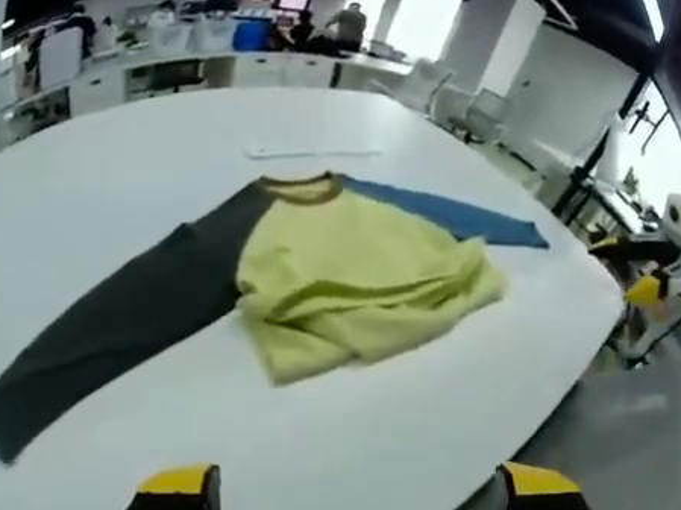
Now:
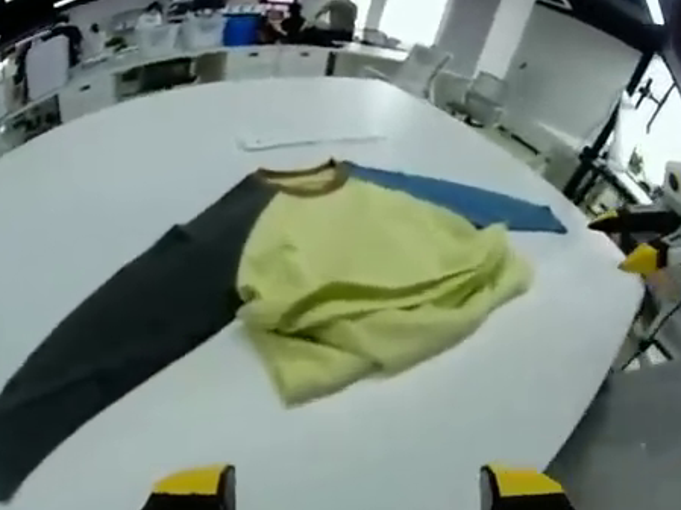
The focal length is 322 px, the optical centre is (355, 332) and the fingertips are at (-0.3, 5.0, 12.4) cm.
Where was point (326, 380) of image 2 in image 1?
[311, 363]
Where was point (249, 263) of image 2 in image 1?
[248, 261]
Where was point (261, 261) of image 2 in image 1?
[259, 260]
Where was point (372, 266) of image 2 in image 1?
[358, 270]
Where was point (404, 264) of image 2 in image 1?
[386, 269]
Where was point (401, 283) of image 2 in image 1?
[380, 284]
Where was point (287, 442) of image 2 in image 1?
[274, 421]
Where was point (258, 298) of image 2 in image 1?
[255, 292]
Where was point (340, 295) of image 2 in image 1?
[326, 292]
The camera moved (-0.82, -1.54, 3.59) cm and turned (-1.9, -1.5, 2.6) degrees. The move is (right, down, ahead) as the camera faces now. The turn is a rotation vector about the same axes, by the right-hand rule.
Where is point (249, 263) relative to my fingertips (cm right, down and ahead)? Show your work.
In image 1: (248, 261)
Lens distortion: small
With the camera's turn undone = (248, 261) rotated by (1.9, 1.5, -2.6) degrees = (253, 255)
Disparity in y = 255 - 263 = -8 px, too small to triangulate
Estimated depth ≈ 28.7 cm
Right of the camera ≈ -10.0 cm
Down from the camera ≈ -6.5 cm
Offset = (right, down, depth) - fingertips = (-10.0, -6.5, 28.7) - (-0.3, 5.0, 12.4) = (-9.7, -11.5, 16.3) cm
If I closed now, would that point be between the fingertips? no
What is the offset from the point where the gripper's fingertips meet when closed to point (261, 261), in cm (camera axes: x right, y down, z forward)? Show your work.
In image 1: (259, 260)
Lens distortion: small
With the camera's turn undone = (259, 260) rotated by (1.9, 1.5, -2.6) degrees = (264, 254)
Disparity in y = 254 - 261 = -7 px, too small to triangulate
Estimated depth ≈ 28.9 cm
Right of the camera ≈ -8.9 cm
Down from the camera ≈ -6.6 cm
Offset = (right, down, depth) - fingertips = (-8.9, -6.6, 28.9) - (-0.3, 5.0, 12.4) = (-8.6, -11.6, 16.5) cm
If I closed now, would that point be between the fingertips? no
